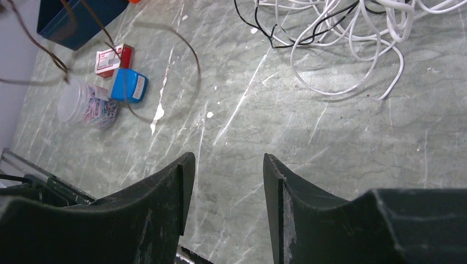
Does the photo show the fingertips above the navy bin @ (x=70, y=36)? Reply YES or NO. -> NO.
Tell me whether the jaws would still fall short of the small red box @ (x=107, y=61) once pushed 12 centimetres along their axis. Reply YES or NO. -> YES.
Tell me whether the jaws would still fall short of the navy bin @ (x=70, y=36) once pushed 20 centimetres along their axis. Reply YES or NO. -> YES.
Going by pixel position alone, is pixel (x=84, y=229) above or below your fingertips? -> Below.
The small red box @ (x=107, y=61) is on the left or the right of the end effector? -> Left.
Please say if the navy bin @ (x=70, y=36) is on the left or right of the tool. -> Left.
